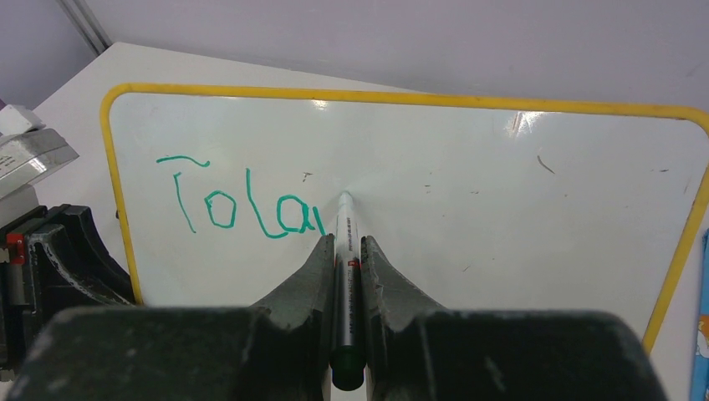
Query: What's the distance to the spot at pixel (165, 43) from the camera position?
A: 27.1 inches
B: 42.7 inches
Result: A
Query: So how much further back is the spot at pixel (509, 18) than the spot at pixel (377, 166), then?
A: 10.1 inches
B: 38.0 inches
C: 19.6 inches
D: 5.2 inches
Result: A
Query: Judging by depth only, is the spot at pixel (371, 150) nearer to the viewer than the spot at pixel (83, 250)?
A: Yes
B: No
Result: A
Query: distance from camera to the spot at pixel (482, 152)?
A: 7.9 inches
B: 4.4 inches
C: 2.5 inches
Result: A
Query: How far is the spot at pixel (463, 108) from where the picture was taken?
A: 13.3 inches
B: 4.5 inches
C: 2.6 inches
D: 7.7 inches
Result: D
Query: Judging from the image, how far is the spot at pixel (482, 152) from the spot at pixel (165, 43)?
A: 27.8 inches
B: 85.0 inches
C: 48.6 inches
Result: A
